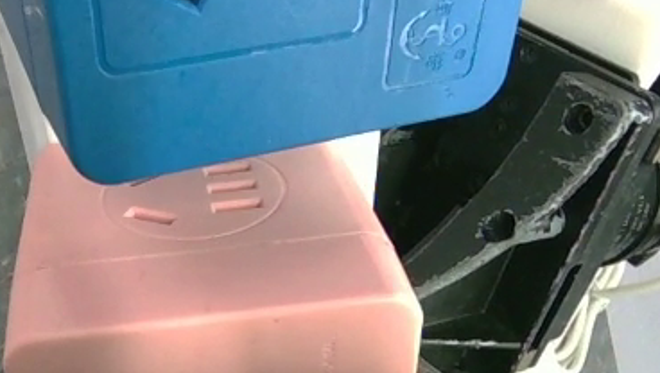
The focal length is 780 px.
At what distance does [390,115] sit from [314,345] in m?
0.03

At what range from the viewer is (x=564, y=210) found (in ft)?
0.71

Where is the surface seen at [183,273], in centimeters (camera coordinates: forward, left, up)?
(11.1, 2.2, -1.3)

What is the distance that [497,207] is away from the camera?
210mm

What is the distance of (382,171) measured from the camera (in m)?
0.24

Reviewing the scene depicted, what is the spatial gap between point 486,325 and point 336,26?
159 mm

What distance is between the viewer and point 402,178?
0.25 meters

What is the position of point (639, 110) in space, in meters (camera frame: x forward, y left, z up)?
(0.203, -0.074, 0.018)

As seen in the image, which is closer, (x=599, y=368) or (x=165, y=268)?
(x=165, y=268)

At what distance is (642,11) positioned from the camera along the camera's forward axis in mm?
219

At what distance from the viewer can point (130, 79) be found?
0.09 metres

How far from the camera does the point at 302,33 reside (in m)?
0.09

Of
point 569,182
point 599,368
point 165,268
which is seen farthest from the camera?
point 599,368

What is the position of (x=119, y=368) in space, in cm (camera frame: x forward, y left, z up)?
(10.5, 3.0, -2.6)

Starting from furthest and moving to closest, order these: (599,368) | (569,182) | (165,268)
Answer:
(599,368) → (569,182) → (165,268)

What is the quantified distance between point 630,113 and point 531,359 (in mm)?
82

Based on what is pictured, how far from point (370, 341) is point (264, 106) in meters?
0.04

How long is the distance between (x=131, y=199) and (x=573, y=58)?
0.14 meters

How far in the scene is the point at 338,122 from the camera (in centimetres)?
10.1

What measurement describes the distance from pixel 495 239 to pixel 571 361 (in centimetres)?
41.2

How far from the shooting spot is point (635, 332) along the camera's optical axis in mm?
703

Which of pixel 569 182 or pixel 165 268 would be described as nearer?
pixel 165 268
